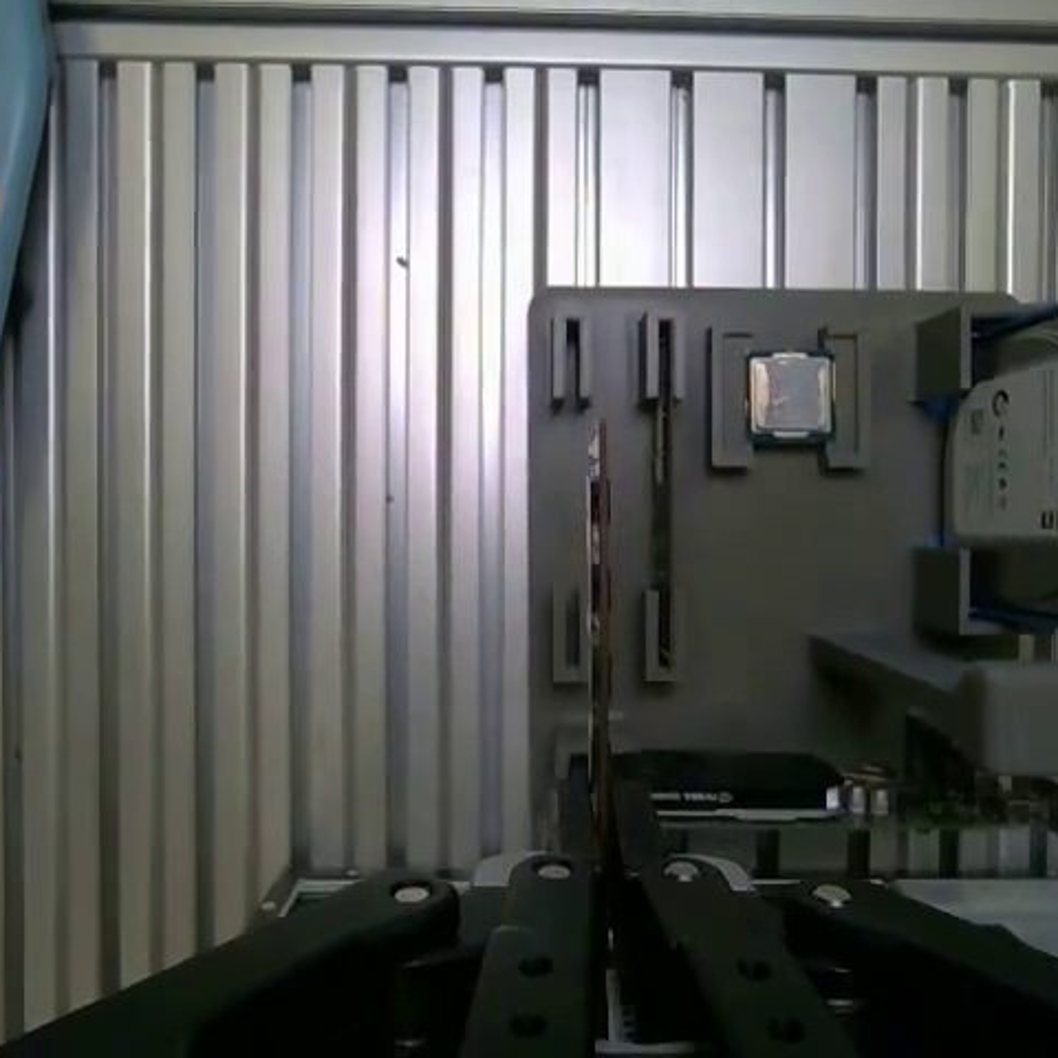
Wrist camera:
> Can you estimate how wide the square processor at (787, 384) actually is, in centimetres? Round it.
Roughly 3 centimetres.
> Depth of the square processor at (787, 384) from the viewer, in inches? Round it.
Estimated at 14 inches.
